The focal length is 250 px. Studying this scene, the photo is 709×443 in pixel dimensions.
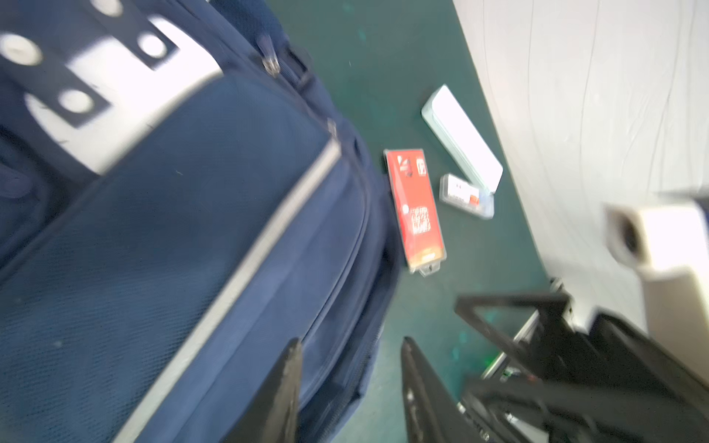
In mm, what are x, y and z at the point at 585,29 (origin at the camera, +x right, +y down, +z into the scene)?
(398, -298, 421)

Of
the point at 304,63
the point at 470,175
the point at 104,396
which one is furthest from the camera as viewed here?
the point at 470,175

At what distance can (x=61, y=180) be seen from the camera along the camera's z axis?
0.15 m

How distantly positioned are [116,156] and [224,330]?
0.410ft

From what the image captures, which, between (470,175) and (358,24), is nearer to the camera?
(358,24)

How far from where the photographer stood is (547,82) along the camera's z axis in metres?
0.49

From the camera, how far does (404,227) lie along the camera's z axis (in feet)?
1.16

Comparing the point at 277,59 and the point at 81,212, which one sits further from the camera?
the point at 277,59

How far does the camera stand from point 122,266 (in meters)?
0.15

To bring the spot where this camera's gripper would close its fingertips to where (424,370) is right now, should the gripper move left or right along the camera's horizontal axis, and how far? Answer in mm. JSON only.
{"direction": "right", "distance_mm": 24}

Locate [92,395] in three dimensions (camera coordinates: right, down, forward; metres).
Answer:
(-0.139, 0.090, 0.132)

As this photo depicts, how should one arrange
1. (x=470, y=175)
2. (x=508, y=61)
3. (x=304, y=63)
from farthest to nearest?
1. (x=508, y=61)
2. (x=470, y=175)
3. (x=304, y=63)

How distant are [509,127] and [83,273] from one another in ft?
2.30

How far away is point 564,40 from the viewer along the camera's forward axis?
44.8 cm

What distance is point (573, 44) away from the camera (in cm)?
43.9

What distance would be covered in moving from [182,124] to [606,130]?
0.64 metres

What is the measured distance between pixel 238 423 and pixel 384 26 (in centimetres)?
49.2

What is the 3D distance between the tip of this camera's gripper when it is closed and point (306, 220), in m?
0.12

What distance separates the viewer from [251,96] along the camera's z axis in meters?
0.20

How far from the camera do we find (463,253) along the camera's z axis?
422 mm

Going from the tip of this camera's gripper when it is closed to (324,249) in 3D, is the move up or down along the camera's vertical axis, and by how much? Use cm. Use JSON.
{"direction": "up", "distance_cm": 2.5}

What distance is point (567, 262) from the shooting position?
560 millimetres

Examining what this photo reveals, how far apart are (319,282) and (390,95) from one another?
0.30 meters

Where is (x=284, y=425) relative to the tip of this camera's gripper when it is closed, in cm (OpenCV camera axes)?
(-2.1, 0.9, -1.9)

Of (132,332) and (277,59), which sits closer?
(132,332)

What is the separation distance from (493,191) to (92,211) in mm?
535

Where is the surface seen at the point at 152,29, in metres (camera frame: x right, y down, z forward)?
(-0.144, -0.127, 0.178)
